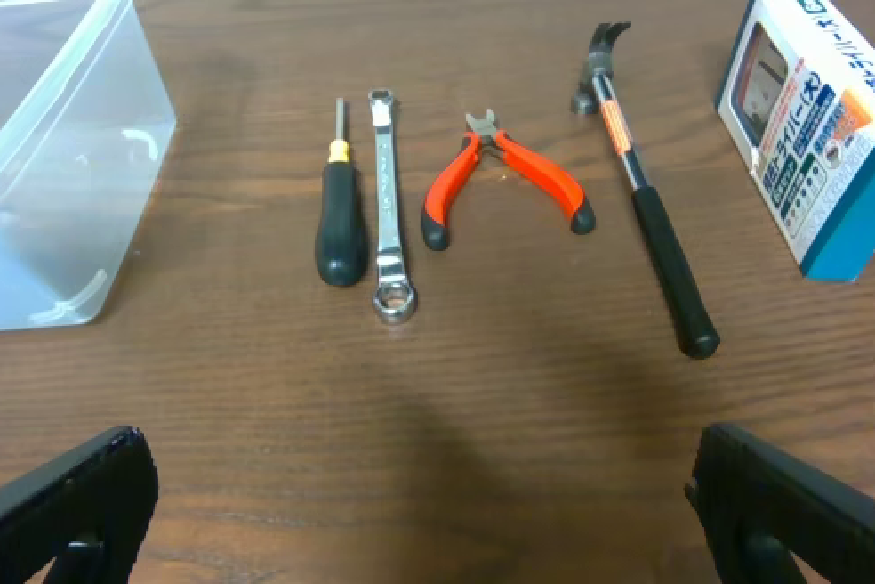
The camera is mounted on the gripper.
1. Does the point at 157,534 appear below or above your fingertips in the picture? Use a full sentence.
The point at 157,534 appears below the fingertips in the picture.
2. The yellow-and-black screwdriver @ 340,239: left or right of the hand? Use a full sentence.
The yellow-and-black screwdriver @ 340,239 is positioned to the gripper's left.
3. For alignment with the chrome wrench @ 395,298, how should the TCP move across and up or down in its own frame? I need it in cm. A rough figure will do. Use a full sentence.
To line the gripper up with the chrome wrench @ 395,298 in its own frame, it should move 1 centimeter left and 5 centimeters down.
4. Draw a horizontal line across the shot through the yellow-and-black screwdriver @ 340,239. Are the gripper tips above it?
No.
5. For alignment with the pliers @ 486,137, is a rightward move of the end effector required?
yes
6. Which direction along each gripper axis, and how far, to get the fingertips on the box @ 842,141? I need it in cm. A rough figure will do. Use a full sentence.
In the gripper frame, the offset from the fingertips to the box @ 842,141 is 16 centimeters right, 2 centimeters up and 15 centimeters forward.
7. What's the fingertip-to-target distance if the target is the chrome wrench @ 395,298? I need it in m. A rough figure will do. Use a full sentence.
From the end effector fingertips to the chrome wrench @ 395,298 it is 0.17 meters.
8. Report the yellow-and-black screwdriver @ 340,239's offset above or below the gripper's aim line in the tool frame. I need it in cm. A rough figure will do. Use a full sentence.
In the gripper's frame, the vertical correction needed to align with the yellow-and-black screwdriver @ 340,239 is 3 centimeters down.
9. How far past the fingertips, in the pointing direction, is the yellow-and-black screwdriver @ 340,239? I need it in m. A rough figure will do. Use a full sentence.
The remaining forward travel before the fingers are even with the yellow-and-black screwdriver @ 340,239 is 0.18 meters.
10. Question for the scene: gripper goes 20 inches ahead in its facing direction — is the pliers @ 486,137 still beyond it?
no
